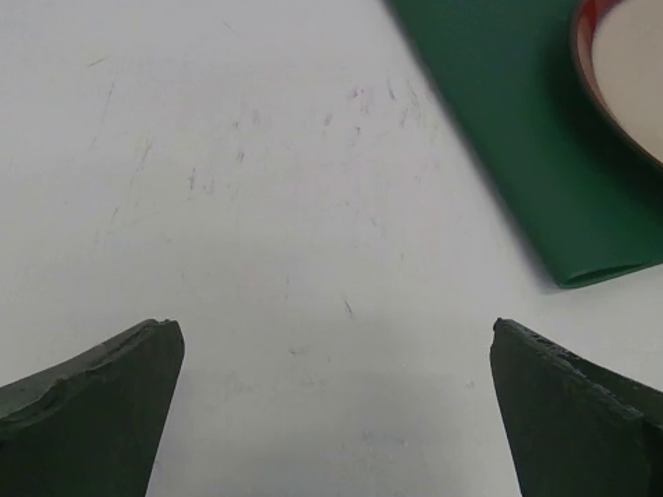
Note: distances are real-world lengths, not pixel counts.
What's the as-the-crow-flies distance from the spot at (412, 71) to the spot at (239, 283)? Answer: The distance of the spot at (412, 71) from the spot at (239, 283) is about 0.152m.
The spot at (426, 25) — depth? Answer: In this image, the depth of the spot at (426, 25) is roughly 0.303m.
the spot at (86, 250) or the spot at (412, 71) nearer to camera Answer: Of the spot at (86, 250) and the spot at (412, 71), the one in front from the camera's view is the spot at (86, 250).
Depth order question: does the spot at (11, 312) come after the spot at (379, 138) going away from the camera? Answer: No.
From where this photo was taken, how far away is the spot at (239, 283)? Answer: The camera sees the spot at (239, 283) at a depth of 0.224m.
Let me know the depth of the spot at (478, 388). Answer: The spot at (478, 388) has a depth from the camera of 0.202m.
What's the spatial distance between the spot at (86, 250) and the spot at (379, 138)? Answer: In the real scene, the spot at (86, 250) and the spot at (379, 138) are separated by 0.144m, point to point.
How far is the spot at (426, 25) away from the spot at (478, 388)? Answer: The distance of the spot at (426, 25) from the spot at (478, 388) is about 0.203m.
